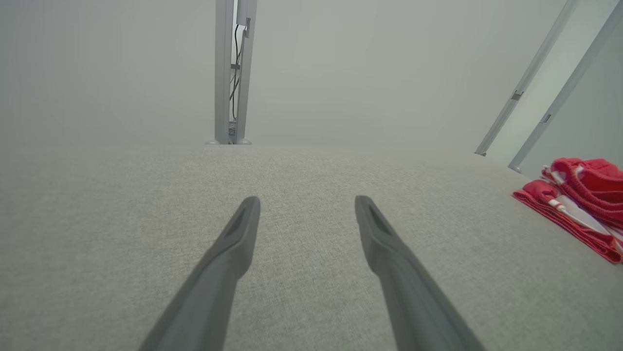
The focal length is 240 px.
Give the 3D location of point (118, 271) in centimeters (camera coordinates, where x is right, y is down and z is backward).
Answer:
(-10.7, 5.7, -13.2)

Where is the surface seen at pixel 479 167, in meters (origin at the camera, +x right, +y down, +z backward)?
(0.303, -0.003, -0.420)

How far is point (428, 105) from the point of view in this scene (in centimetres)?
72.4

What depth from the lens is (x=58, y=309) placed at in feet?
0.361

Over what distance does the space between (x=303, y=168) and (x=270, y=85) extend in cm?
33.4

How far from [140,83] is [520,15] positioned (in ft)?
3.214

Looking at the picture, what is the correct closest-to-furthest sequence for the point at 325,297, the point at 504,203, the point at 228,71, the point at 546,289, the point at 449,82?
the point at 325,297 < the point at 546,289 < the point at 504,203 < the point at 228,71 < the point at 449,82

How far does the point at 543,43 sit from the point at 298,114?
2.757ft

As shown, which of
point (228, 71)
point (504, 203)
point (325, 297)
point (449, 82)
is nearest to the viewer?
point (325, 297)

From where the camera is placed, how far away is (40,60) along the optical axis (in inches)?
14.38

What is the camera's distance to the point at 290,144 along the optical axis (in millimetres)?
643

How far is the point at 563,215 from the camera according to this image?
0.290m

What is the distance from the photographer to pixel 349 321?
5.25 inches

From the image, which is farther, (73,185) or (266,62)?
(266,62)

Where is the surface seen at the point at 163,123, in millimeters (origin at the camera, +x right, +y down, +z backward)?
(-296, -94, -489)

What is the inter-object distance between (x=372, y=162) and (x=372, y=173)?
38mm

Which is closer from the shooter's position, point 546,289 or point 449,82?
point 546,289

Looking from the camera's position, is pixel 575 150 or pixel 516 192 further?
pixel 575 150

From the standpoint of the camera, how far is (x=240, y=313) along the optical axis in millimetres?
126

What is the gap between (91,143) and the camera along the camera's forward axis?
1.511ft

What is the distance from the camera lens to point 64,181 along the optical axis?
7.49 inches

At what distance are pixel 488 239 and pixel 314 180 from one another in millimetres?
178

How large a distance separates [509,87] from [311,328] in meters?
1.030
